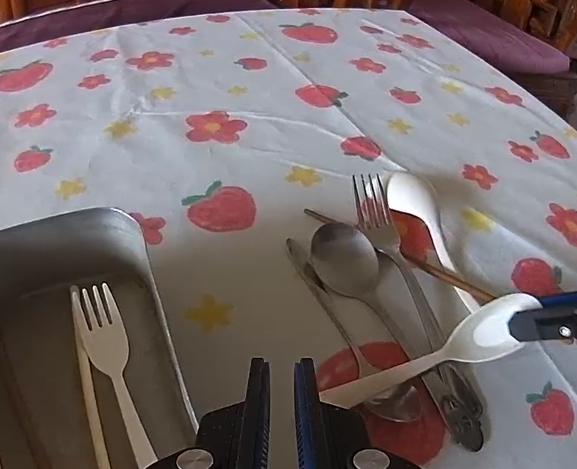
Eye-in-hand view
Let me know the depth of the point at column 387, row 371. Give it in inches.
Roughly 9.3in.
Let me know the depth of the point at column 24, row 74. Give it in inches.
Roughly 18.0in.
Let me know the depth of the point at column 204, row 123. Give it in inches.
Roughly 15.6in.
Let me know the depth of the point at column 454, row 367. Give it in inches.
Roughly 9.6in.
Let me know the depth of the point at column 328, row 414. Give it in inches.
Roughly 3.7in.
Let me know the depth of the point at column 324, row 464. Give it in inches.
Roughly 3.1in.
